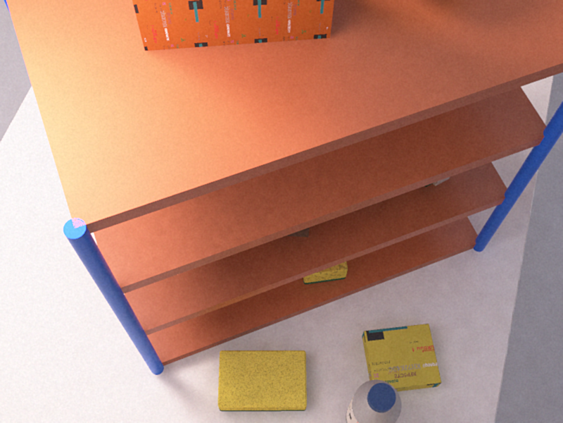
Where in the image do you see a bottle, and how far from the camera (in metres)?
(374,404), 0.783 metres

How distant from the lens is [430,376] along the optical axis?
2.975ft

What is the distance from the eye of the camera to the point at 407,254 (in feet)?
3.242

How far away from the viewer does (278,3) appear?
57.8 cm

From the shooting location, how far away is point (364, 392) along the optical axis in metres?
0.814

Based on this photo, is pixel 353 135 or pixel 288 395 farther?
pixel 288 395

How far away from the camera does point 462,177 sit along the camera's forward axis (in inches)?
34.77

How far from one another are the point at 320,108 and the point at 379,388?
350 millimetres

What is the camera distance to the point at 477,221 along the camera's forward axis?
1.029 metres

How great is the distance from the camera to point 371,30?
2.059 ft

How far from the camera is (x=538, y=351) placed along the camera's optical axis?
178.7cm

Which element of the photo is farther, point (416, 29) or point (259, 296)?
point (259, 296)

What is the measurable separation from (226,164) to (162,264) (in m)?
0.157

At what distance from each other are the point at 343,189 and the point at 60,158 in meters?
0.279

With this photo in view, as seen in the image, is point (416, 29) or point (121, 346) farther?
point (121, 346)

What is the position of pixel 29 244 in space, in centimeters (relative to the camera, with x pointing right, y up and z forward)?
(-35.1, -4.6, 100.6)

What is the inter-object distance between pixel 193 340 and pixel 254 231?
0.292 meters

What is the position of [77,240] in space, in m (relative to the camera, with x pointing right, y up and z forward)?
(-0.153, -0.022, 0.542)
